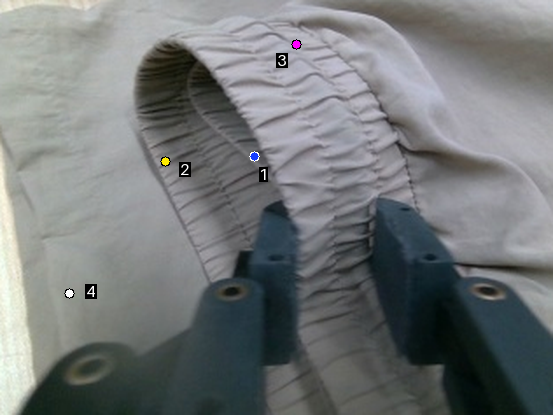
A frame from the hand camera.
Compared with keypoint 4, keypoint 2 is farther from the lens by 1.1 in.
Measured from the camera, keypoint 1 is 4.8 in away.
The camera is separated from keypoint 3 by 4.0 in.
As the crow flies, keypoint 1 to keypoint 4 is 2.5 in.
